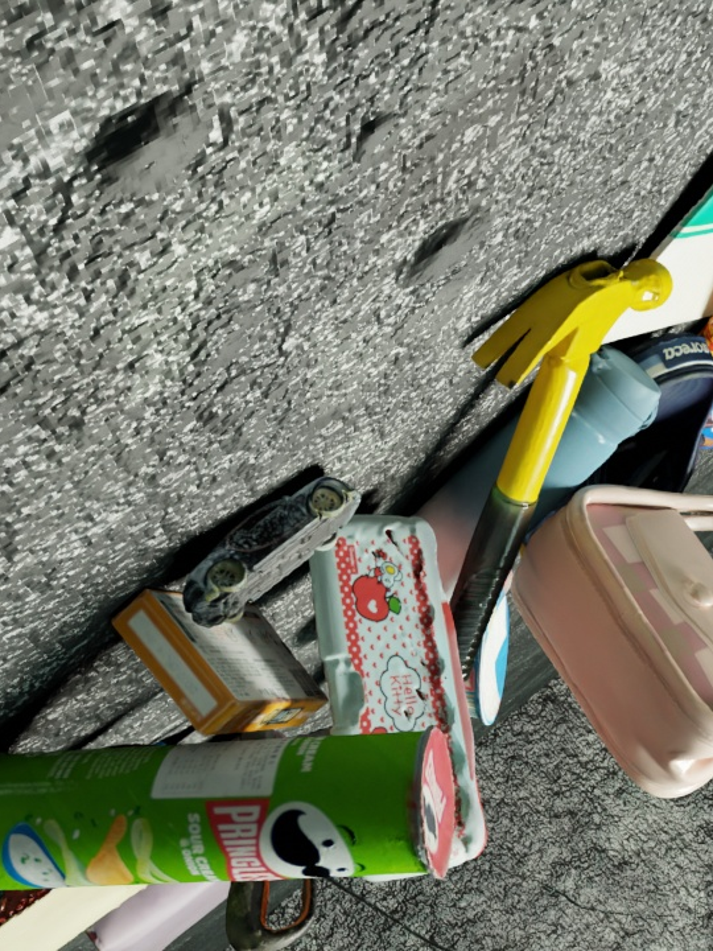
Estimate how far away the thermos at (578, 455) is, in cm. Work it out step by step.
Edge pixels: (437, 561), (656, 383)
Actual size parallel to the image plane: about 18.5 cm
Size in pixels = sqrt((656 - 437)^2 + (561 - 383)^2) = 282 px
Focal length: about 1210 px
Depth = focal length * actual size / size in pixels = 1210 * 18.5 / 282 = 79.4 cm
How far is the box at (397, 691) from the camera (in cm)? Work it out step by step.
Edge pixels: (390, 515), (450, 866)
Actual size parallel to the image plane: about 20.1 cm
Size in pixels = sqrt((450 - 390)^2 + (866 - 515)^2) = 356 px
Depth = focal length * actual size / size in pixels = 1210 * 20.1 / 356 = 68.3 cm
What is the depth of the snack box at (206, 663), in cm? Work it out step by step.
Edge pixels: (151, 588), (265, 731)
Actual size parallel to the image plane: about 9.8 cm
Size in pixels = sqrt((265 - 151)^2 + (731 - 588)^2) = 183 px
Depth = focal length * actual size / size in pixels = 1210 * 9.8 / 183 = 64.8 cm
